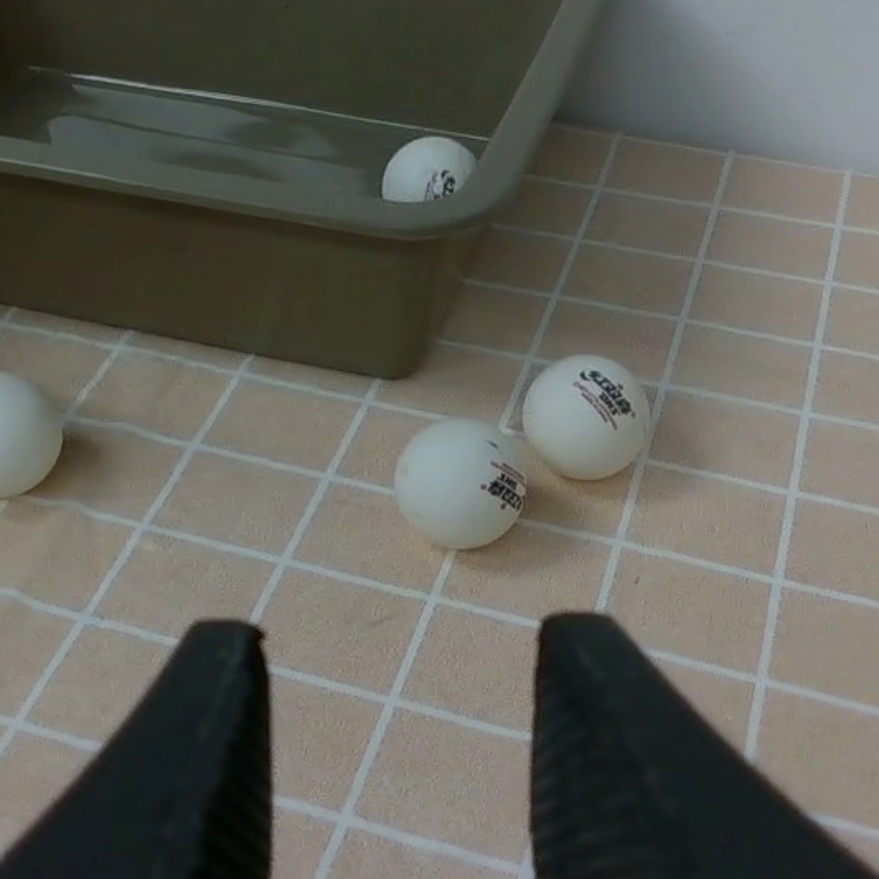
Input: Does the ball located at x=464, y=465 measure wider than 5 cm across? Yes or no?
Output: No.
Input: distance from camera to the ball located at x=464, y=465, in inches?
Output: 17.5
